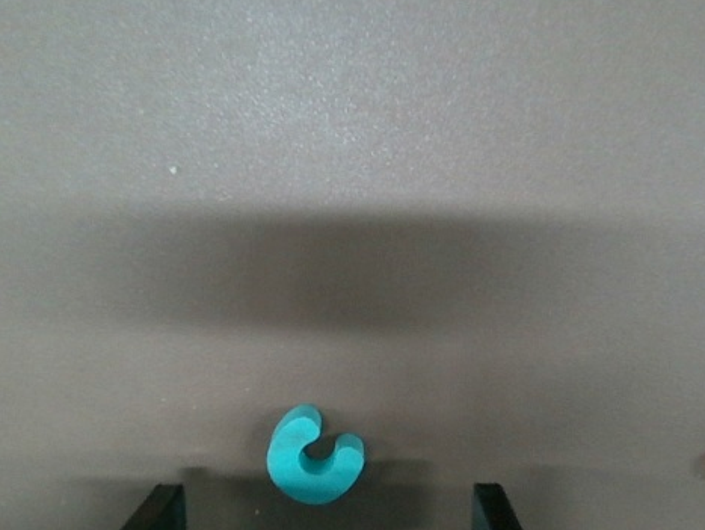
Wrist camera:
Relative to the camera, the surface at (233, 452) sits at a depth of 15.9 centimeters.
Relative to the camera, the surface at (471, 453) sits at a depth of 16.1 centimeters.
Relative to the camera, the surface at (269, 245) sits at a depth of 15.1 centimeters.
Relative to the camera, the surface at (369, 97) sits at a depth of 14.6 centimeters.
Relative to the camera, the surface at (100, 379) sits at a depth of 15.5 centimeters.
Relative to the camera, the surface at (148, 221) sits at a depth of 14.9 centimeters.
